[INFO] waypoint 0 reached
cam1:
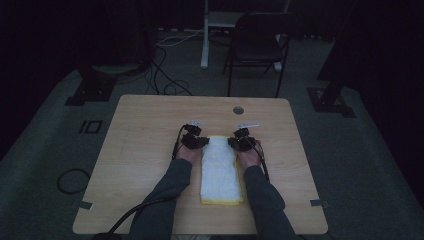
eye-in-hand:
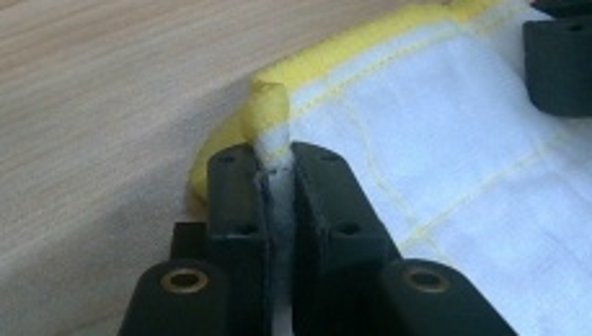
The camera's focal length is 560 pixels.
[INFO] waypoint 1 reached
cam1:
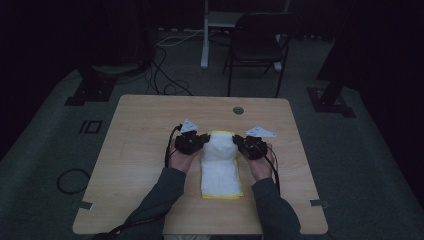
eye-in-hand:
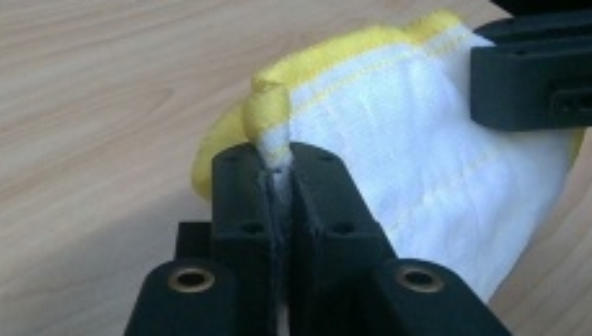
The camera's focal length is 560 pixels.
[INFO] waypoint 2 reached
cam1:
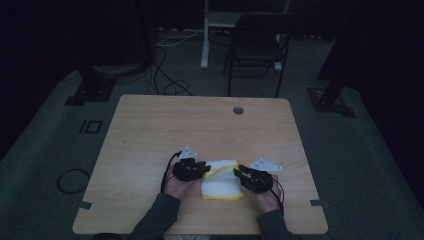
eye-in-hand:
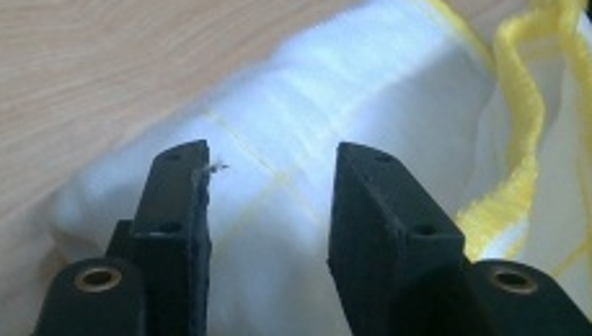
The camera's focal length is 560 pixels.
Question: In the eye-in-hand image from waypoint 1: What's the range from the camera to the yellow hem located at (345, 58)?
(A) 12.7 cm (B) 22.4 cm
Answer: (A) 12.7 cm

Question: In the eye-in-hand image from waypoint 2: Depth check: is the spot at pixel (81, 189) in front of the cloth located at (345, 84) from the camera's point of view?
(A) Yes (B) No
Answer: (A) Yes

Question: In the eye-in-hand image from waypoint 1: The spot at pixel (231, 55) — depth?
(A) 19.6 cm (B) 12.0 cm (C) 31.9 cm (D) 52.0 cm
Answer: (C) 31.9 cm

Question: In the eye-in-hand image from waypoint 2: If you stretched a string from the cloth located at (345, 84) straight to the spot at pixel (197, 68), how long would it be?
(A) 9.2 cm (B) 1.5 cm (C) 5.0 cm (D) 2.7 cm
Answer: (C) 5.0 cm

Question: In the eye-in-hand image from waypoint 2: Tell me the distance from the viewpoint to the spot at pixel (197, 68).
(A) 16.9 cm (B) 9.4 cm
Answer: (A) 16.9 cm

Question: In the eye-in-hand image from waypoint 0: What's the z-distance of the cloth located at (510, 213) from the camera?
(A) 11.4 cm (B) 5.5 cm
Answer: (A) 11.4 cm

